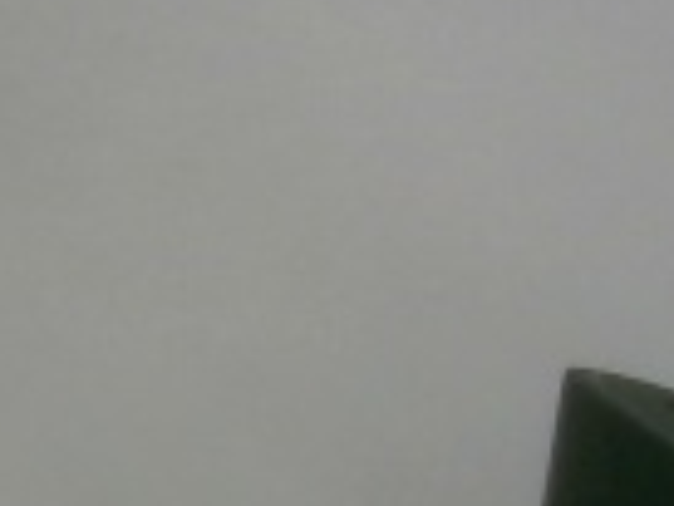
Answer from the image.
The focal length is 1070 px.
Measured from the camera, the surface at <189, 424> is 230 mm away.
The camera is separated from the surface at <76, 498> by 211 mm.
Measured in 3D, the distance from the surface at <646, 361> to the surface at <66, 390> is 131 mm.
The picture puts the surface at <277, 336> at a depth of 251 mm.
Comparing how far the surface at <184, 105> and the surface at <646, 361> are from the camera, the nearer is the surface at <646, 361>.
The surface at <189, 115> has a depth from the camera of 310 mm.
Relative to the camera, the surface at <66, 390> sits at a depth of 232 mm.
